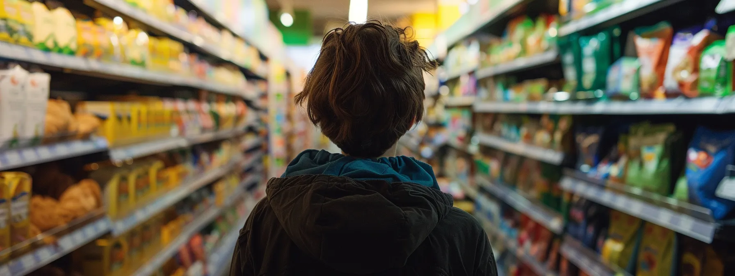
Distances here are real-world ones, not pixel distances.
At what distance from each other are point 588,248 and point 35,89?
2.44 metres

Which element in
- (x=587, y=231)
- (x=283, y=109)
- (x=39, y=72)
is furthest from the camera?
(x=283, y=109)

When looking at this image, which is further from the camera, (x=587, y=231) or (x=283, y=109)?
(x=283, y=109)

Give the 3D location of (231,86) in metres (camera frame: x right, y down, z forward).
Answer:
(-1.28, -0.49, 4.32)

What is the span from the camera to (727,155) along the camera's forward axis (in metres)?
1.49

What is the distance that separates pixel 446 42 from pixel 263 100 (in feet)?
8.38

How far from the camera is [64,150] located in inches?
65.9

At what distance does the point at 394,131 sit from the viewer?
1067 millimetres

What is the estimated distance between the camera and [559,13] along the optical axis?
10.3ft

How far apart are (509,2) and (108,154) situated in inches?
99.5

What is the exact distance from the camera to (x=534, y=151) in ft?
9.39

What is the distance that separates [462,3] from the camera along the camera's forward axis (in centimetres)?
652

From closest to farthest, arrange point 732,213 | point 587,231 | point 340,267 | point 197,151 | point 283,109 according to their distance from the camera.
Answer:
point 340,267
point 732,213
point 587,231
point 197,151
point 283,109

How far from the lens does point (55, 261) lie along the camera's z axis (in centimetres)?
201

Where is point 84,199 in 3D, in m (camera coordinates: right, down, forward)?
(-1.16, 0.25, 1.87)

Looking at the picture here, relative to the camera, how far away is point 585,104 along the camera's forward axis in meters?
2.18

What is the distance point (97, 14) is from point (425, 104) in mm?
5496

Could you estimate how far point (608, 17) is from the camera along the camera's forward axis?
199 cm

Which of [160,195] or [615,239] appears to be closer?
[615,239]

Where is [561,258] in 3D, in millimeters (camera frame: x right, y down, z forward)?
(1142, 706, 2686)

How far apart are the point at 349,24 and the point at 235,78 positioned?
12.1 ft

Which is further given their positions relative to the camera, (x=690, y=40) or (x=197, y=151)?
(x=197, y=151)

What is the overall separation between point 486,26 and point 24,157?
3343 mm
